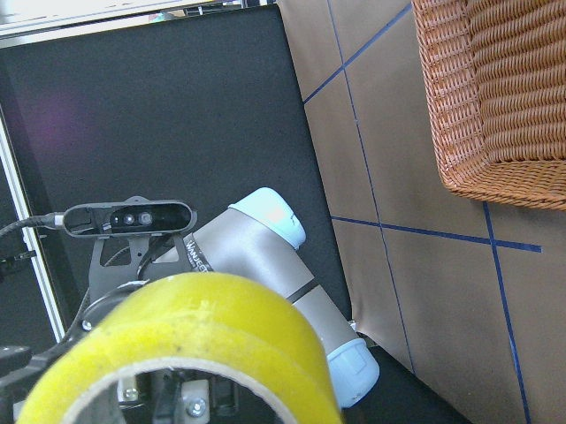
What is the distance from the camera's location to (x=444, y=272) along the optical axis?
0.787 metres

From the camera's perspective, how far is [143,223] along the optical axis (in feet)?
0.986

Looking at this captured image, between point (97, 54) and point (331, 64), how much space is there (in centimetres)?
75.2

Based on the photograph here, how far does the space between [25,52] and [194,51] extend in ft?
1.676

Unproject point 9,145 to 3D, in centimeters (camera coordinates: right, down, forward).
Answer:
(-83.6, -19.9, 124.0)

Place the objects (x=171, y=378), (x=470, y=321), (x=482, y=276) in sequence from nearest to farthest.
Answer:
(x=171, y=378) → (x=482, y=276) → (x=470, y=321)

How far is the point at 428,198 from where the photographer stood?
77.5 centimetres

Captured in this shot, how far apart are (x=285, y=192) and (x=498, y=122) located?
919 millimetres

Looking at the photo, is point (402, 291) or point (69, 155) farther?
point (69, 155)

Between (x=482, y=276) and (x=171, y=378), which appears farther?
(x=482, y=276)

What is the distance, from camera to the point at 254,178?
1397 mm

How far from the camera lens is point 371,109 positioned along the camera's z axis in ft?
2.962

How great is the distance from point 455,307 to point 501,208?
269 mm

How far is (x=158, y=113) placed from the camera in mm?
1332

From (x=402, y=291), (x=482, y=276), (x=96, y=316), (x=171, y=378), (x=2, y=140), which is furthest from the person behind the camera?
(x=2, y=140)

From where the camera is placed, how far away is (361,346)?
0.385 meters

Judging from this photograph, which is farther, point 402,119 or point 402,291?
point 402,291

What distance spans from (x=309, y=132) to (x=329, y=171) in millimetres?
189

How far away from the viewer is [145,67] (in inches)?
51.66

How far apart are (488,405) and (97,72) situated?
1364mm

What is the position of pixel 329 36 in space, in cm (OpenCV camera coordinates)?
(11.3, -43.7, 102.4)

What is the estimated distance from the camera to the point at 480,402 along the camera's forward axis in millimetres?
782

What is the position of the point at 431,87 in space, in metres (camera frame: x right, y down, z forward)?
(0.205, -0.173, 0.571)
